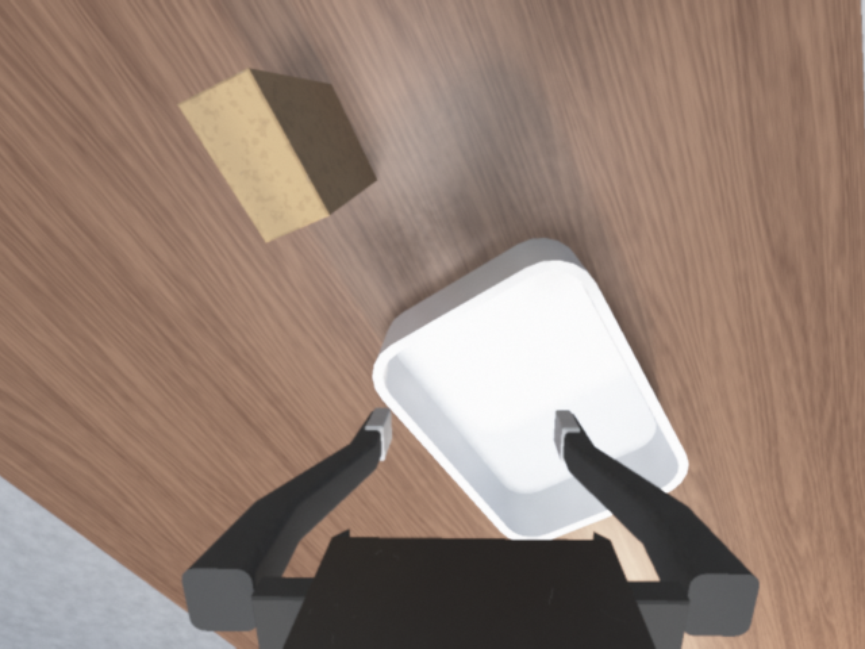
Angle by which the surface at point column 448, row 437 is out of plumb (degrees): 0
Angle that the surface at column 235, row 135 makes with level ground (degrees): 0
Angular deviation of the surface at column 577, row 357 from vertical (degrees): 90
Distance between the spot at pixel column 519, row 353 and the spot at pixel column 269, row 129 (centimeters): 19.8
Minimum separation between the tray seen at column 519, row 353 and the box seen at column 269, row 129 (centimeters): 7.5
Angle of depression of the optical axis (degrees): 62
